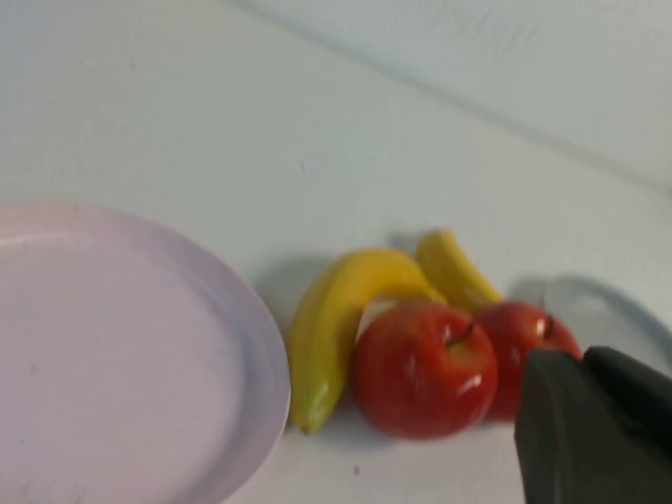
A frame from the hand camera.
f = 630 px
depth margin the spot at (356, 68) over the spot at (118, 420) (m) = 0.433
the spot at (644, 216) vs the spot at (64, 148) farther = spot at (644, 216)
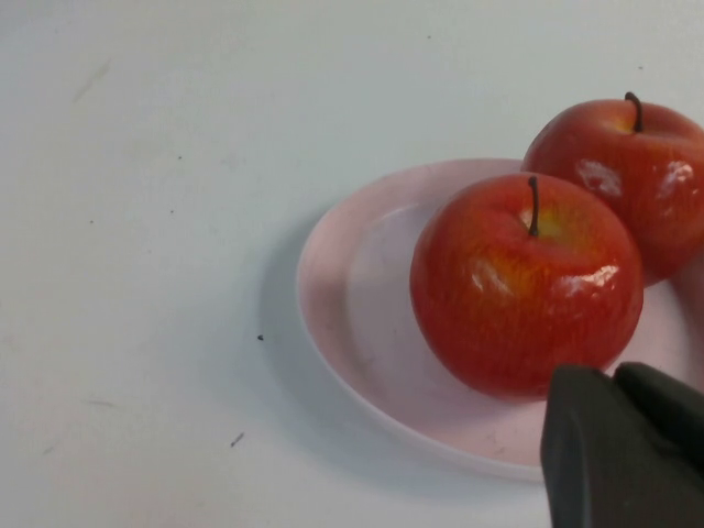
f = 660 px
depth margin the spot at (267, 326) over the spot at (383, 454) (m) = 0.048
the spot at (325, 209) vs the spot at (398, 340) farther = spot at (325, 209)
